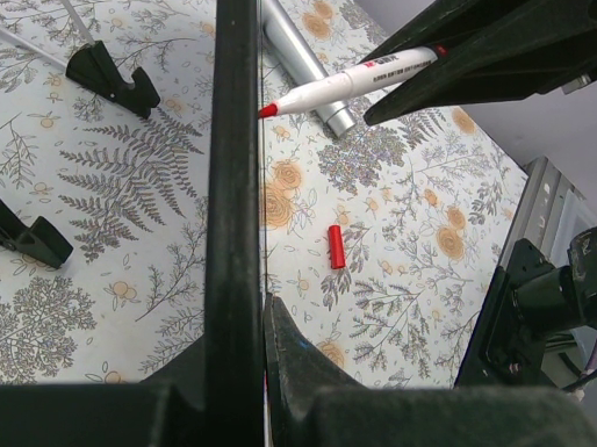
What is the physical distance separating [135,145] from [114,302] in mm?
132

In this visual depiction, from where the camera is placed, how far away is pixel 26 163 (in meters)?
0.307

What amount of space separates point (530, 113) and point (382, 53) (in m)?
0.598

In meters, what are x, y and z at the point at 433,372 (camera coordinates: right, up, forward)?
(0.122, -0.134, 0.413)

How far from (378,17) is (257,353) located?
714 millimetres

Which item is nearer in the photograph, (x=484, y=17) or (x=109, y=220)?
(x=484, y=17)

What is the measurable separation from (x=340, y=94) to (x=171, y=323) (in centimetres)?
21.8

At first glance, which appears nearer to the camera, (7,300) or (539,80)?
(539,80)

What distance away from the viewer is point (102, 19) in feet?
1.316

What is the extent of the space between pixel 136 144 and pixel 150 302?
0.434ft

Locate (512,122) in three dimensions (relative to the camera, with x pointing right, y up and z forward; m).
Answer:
(0.312, 0.147, 0.697)

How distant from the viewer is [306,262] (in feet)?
1.294

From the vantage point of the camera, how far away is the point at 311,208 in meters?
0.427

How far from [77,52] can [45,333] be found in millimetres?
210

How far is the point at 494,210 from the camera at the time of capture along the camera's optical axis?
0.584m

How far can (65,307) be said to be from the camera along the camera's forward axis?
27.8cm

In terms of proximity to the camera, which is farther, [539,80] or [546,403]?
[539,80]

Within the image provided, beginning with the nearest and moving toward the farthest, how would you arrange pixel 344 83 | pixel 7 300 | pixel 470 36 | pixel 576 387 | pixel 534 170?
pixel 344 83, pixel 470 36, pixel 7 300, pixel 576 387, pixel 534 170

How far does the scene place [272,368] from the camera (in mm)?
84

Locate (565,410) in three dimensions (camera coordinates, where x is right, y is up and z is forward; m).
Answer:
(0.020, -0.014, 0.034)

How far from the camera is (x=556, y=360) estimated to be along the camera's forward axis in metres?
0.510

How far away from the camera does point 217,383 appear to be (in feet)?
0.221

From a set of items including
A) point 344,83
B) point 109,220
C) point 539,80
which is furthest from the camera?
point 109,220
